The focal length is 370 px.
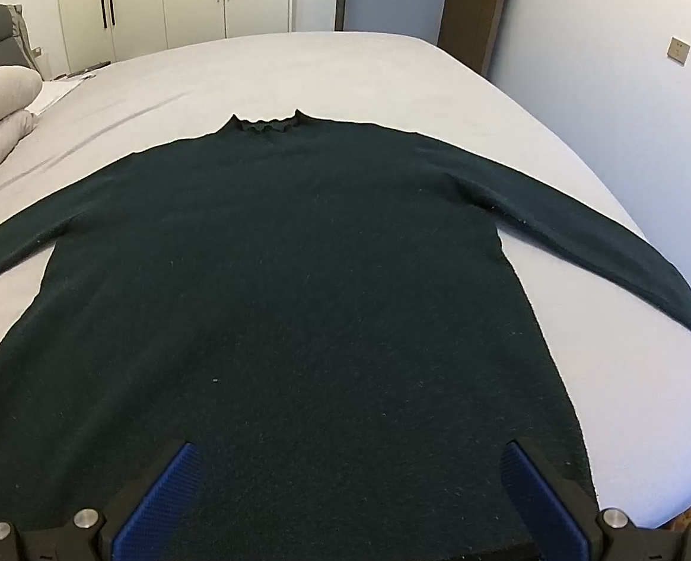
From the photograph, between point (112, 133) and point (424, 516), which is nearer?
point (424, 516)

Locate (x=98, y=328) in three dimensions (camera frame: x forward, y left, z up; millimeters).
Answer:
(243, 197, -31)

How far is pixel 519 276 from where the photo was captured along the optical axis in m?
0.30

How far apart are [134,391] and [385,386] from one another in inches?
6.49

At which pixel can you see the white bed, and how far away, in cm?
(616,398), 21.9 cm

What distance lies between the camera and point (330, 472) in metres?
0.18

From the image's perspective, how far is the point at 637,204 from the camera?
1.06m

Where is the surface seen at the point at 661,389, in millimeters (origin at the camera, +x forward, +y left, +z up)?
(224, -279, -83)

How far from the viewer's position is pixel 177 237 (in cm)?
31.5

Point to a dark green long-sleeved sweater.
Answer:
(290, 309)

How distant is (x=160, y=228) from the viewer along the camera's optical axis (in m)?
0.33

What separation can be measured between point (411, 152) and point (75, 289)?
0.40 meters

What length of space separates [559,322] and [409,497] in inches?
7.74

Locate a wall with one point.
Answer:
[675,131]

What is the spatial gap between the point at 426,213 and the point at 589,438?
24.2 centimetres

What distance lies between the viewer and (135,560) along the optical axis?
56 millimetres

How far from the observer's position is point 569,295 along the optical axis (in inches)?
11.59

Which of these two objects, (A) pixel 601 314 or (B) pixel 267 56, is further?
(B) pixel 267 56

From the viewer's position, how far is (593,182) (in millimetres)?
490
